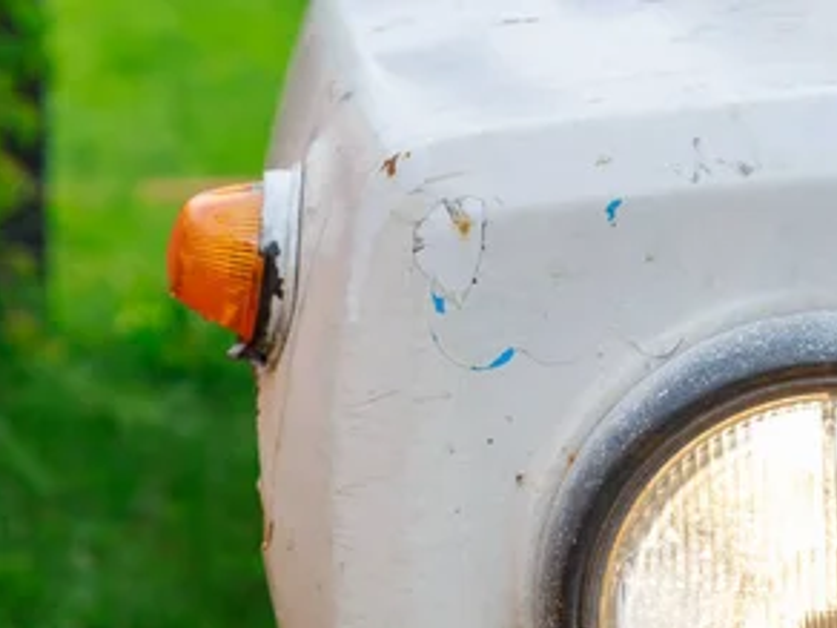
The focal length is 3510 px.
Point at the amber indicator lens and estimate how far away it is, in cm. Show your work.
Location: (219, 256)
Edge pixels: (219, 187), (222, 325)
Size in pixels = √((222 - 219)² + (325 - 187)²) = 138 px
True size ≈ 5.3 cm
Depth = focal length × true size / size in pixels = 3510 × 5.3 / 138 = 134.8 cm
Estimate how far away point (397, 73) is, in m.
1.314
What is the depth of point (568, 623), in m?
1.242
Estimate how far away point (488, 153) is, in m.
1.251
